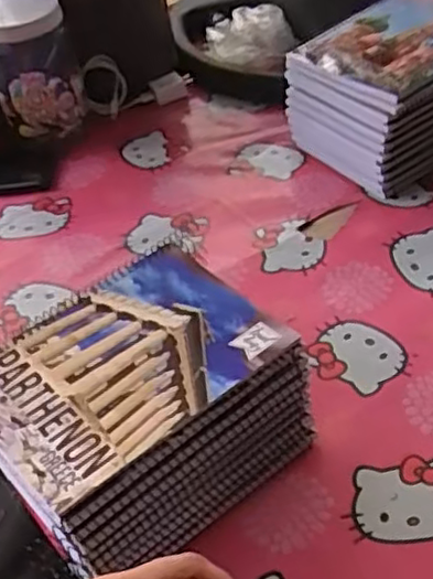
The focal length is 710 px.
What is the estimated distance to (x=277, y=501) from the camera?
20.43 inches

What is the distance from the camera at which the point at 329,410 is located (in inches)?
22.48

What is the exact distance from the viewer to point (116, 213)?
31.58 inches

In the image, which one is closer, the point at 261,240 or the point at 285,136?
the point at 261,240

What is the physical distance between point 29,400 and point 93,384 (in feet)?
0.14

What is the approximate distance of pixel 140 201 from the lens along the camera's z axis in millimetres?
811

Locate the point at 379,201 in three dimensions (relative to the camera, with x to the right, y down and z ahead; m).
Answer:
(0.172, -0.092, 0.760)

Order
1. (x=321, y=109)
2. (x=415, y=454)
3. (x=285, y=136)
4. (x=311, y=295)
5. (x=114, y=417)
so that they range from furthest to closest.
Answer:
(x=285, y=136) > (x=321, y=109) > (x=311, y=295) > (x=415, y=454) > (x=114, y=417)

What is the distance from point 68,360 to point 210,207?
328mm

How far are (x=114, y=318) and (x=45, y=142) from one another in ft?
1.40

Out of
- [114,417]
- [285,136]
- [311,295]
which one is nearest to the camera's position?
[114,417]

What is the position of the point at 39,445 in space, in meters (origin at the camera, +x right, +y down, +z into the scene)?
(-0.112, 0.098, 0.448)

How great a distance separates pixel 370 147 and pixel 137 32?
36.5cm

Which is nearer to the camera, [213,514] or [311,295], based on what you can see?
[213,514]

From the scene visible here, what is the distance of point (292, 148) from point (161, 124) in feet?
0.58

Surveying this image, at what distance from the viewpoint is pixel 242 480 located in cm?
50.8

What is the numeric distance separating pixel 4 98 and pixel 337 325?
0.48 metres

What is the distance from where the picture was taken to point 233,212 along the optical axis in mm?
769

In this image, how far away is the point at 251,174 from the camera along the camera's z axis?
2.681 feet

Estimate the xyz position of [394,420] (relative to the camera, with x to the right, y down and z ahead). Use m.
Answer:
(0.142, 0.104, 0.557)

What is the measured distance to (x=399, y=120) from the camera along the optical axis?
0.71 meters

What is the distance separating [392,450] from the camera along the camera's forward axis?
537 millimetres

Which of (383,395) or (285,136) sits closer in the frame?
(383,395)
